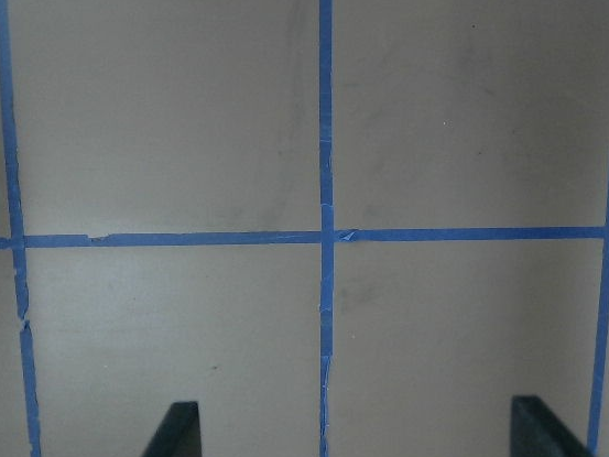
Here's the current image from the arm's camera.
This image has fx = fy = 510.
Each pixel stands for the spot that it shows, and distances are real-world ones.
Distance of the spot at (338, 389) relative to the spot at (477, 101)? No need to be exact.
~262 millimetres.

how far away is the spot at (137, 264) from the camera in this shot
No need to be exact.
~411 millimetres.

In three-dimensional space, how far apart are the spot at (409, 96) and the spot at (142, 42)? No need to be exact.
~207 millimetres.

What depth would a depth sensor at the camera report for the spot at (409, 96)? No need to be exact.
~399 millimetres.

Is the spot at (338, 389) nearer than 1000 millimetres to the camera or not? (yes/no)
Yes.

